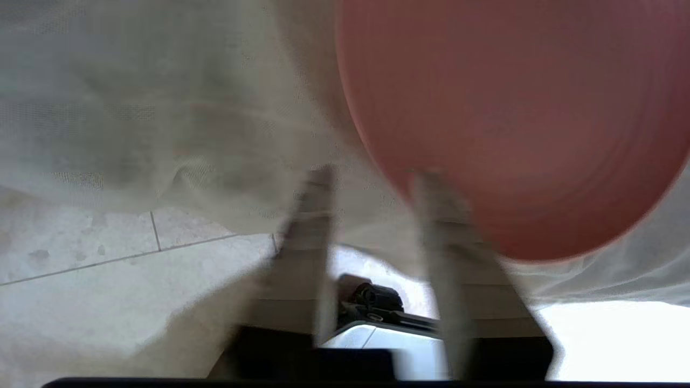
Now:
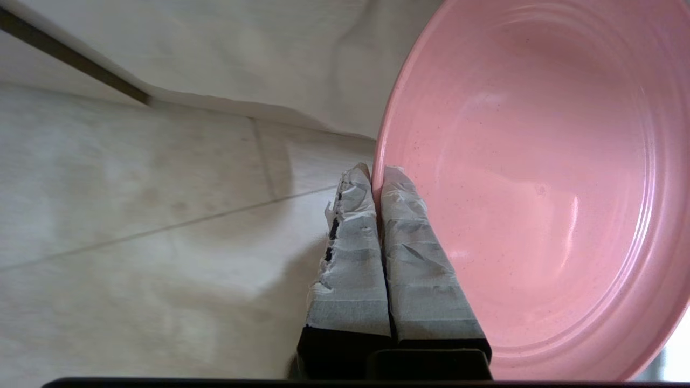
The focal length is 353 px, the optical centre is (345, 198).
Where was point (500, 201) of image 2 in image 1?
out of view
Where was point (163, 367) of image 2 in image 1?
out of view
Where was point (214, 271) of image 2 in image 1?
[82, 327]
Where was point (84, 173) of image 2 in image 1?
out of view
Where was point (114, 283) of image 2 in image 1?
out of view
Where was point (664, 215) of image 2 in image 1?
out of view
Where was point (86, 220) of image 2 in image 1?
out of view
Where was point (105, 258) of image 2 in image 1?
out of view
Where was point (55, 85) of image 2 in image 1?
out of view
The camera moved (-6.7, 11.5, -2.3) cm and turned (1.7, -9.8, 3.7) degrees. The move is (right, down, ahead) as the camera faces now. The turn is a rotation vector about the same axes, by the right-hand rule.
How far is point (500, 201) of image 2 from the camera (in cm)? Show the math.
Same point in image 1: out of view, so can't triangulate
Depth ≈ 17.4 cm
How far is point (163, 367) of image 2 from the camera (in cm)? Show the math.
Same point in image 1: out of view, so can't triangulate
Depth ≈ 62.6 cm
